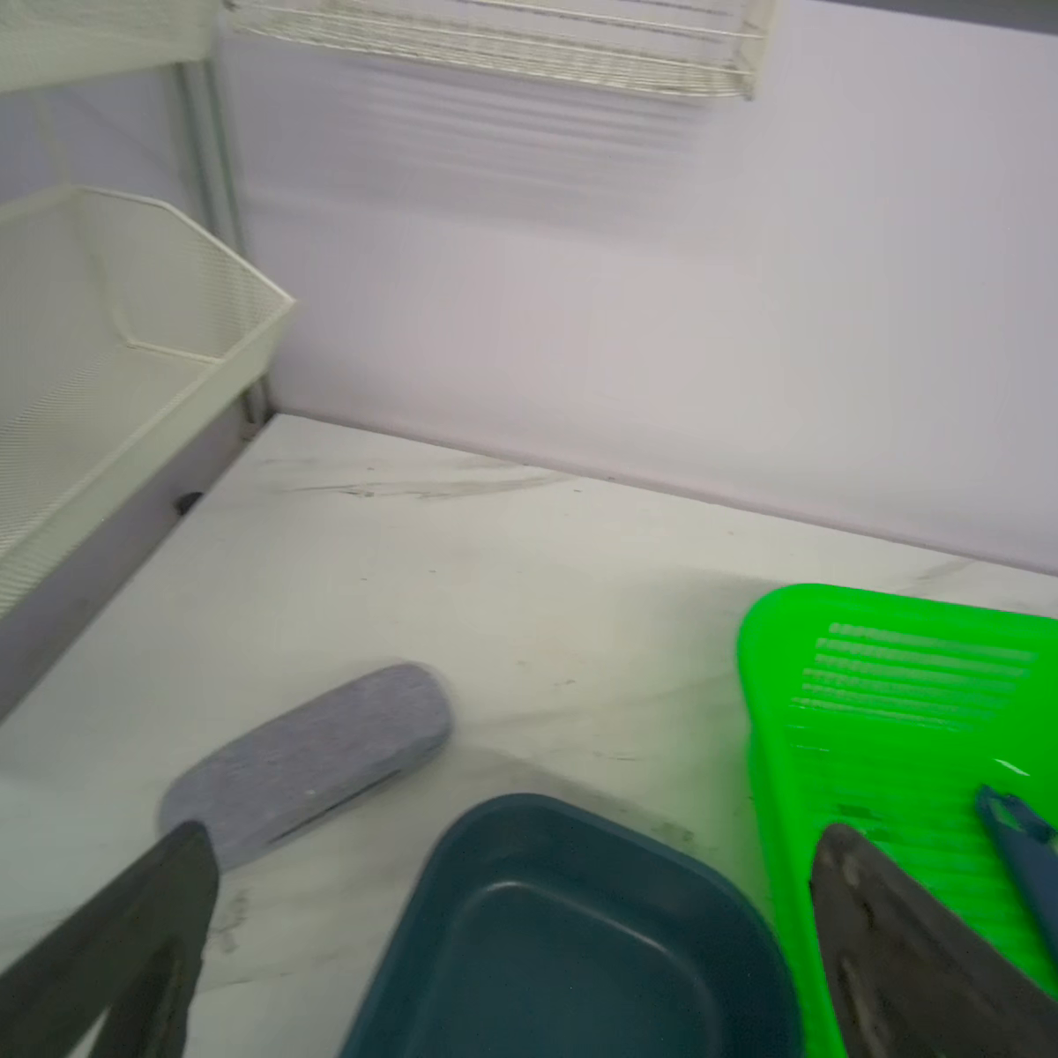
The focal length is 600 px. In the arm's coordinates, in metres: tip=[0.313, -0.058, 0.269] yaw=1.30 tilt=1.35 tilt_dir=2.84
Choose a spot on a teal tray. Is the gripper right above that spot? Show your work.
Teal tray: pixel (569, 953)
Where the gripper would land: below the picture
Error right in the picture ≈ 0.055 m
Error up in the picture ≈ 0.062 m
Picture right, in the arm's axes = (cos(yaw), sin(yaw)) = (cos(1.30), sin(1.30)) = (0.267, 0.964)
Picture up, in the arm's axes = (-sin(yaw), cos(yaw)) = (-0.964, 0.267)
Move = error right × picture right + error up × picture up = 0.055 × (0.267, 0.964) + 0.062 × (-0.964, 0.267) = (-0.045, 0.070) m
New position = tip + move = (0.313, -0.058) + (-0.045, 0.070) = (0.268, 0.012) m
Distance to move = √((-0.045)² + 0.070²) = 0.083 m
Lined up (within 0.02 m)? 0.083 ≥ 0.02, so no
